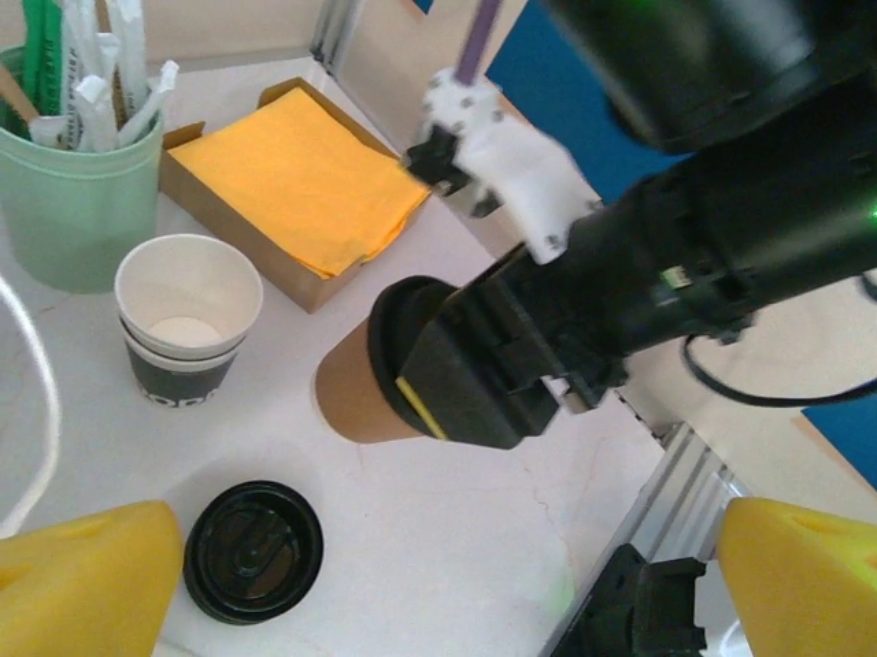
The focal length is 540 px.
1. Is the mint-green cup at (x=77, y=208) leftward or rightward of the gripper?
Left.
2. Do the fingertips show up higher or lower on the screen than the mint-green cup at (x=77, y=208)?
Lower.
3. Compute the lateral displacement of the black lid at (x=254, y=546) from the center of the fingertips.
Left 13.2 centimetres.
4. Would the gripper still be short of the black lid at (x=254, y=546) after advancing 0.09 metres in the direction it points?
Yes.
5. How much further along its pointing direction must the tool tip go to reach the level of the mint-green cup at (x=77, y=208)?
~29.5 centimetres.
